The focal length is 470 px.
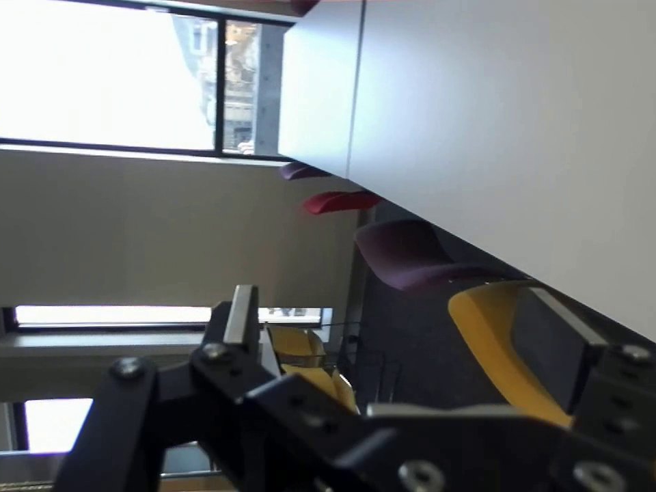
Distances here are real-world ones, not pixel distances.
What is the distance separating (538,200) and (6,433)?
14.210 ft

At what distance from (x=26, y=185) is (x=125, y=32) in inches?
48.82

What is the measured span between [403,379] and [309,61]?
2154 millimetres

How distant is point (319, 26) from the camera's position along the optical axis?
212.3 cm

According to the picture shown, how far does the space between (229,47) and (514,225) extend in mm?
3001

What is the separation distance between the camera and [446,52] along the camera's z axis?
107.8 centimetres

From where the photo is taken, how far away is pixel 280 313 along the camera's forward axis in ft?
12.806

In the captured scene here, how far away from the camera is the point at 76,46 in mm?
3028

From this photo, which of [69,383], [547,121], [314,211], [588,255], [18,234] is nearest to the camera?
[588,255]

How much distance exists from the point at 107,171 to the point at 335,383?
2.099 m

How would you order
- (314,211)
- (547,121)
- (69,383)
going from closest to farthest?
(547,121), (314,211), (69,383)

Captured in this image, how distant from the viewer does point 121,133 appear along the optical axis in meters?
3.260

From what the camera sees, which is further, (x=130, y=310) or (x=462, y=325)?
(x=130, y=310)

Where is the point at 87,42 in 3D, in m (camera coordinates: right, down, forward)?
(-1.623, -1.374, 3.039)

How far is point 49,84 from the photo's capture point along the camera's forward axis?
9.987ft

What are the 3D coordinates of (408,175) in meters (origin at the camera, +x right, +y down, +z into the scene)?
(0.210, -0.184, 1.252)

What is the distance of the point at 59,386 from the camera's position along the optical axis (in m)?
3.431

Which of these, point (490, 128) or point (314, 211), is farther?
point (314, 211)

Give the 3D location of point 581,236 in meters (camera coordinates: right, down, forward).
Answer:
(0.368, -0.014, 0.714)

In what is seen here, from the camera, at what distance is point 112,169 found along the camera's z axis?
3151mm

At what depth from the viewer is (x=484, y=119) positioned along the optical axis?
94.5 centimetres

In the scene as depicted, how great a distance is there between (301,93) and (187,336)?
235.4cm

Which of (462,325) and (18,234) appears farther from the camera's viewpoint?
(18,234)
